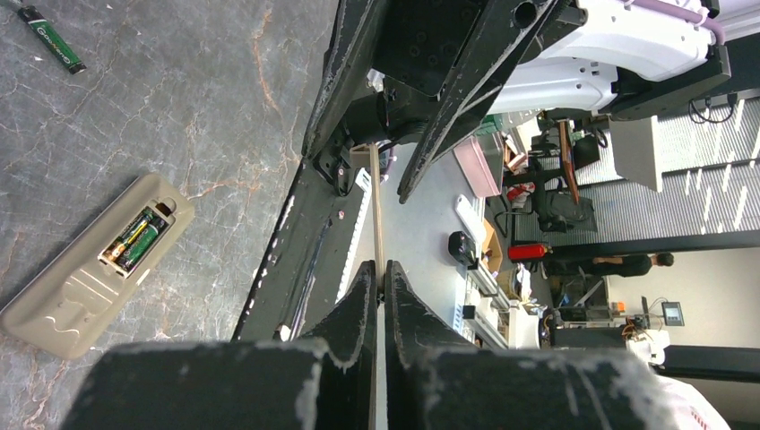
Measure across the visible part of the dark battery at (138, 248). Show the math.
Physical span ≈ 4.2 cm
Edge pixels: (122, 267), (163, 220)
Apparent span = sqrt((163 - 122)^2 + (267 - 220)^2) = 62 px
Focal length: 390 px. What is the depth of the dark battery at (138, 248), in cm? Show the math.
Distance from the camera = focal length * physical span / apparent span = 390 * 4.2 / 62 = 26.4 cm
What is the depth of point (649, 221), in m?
3.649
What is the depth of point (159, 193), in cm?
28.8
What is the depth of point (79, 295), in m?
0.235
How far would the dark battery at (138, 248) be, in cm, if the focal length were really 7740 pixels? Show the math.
Distance from the camera = focal length * physical span / apparent span = 7740 * 4.2 / 62 = 524.3 cm
